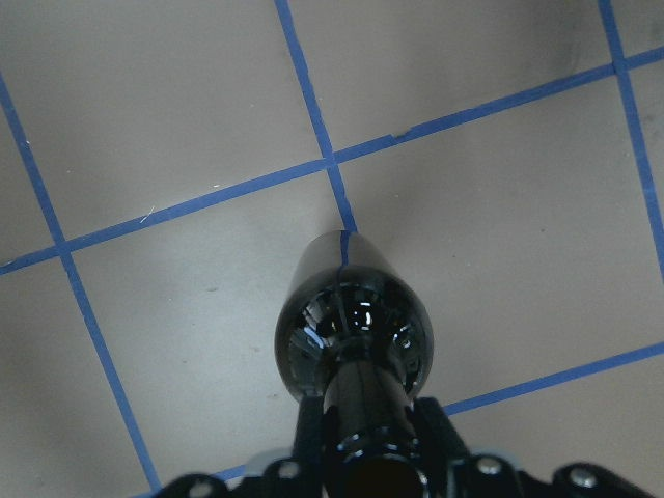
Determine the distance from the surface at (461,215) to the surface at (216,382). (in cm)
around 25.7 centimeters
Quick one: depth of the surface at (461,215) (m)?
around 0.399 meters
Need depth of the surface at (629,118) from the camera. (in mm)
around 386 millimeters
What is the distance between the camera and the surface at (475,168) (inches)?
around 15.5 inches
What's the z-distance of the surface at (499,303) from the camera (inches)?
around 16.1 inches
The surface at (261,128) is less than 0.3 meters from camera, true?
no
